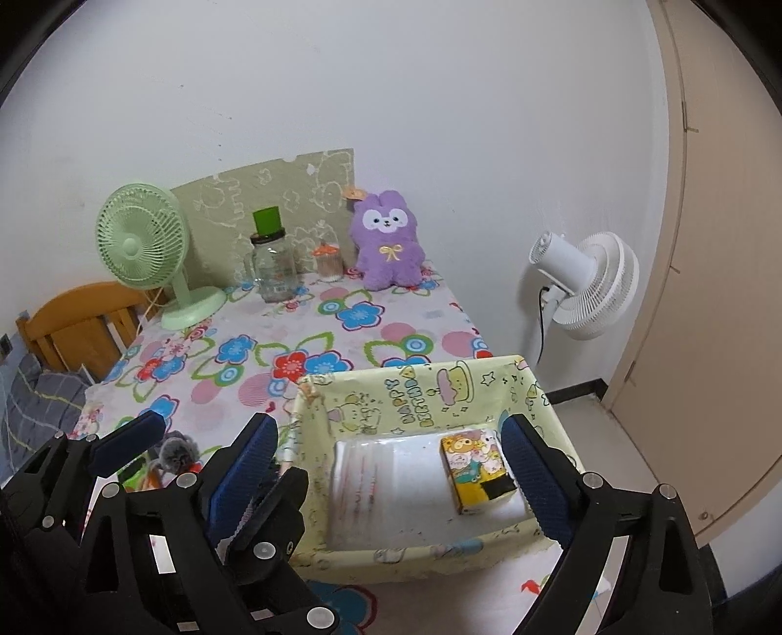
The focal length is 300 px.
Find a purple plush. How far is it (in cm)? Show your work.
Position in the image: (392, 256)
Edges: (358, 246), (416, 235)
Size in pixels = √((416 − 358)² + (246 − 235)²) = 59 px
Real size ≈ 12.1 cm
Depth = focal length × real size ÷ size in pixels = 300 × 12.1 ÷ 59 = 61.5 cm
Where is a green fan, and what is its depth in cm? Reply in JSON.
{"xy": [142, 237], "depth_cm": 37.9}
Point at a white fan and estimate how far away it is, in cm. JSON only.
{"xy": [593, 276], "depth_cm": 58.2}
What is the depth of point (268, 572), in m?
0.06
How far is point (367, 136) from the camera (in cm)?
55.4
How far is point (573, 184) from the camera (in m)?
0.65
